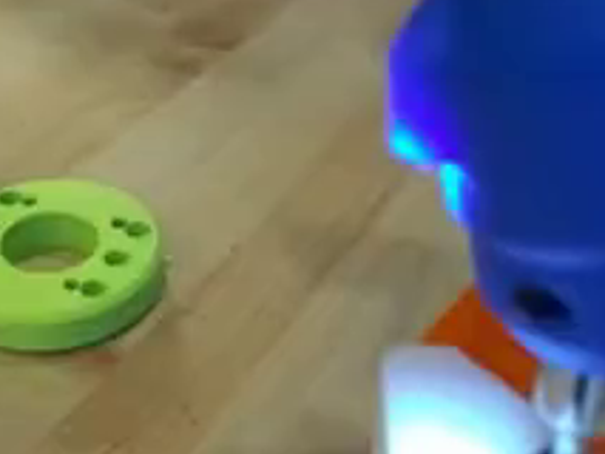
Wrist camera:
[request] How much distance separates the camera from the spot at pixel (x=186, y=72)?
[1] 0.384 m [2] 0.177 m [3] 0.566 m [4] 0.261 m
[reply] 3
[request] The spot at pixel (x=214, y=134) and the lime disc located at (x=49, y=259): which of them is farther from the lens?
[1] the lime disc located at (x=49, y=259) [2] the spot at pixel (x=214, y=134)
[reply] 2
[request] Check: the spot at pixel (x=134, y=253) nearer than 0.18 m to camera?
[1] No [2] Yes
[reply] 1
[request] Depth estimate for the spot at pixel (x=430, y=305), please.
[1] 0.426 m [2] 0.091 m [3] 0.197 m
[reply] 1
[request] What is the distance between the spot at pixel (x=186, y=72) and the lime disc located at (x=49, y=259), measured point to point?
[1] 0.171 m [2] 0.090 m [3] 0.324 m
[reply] 1
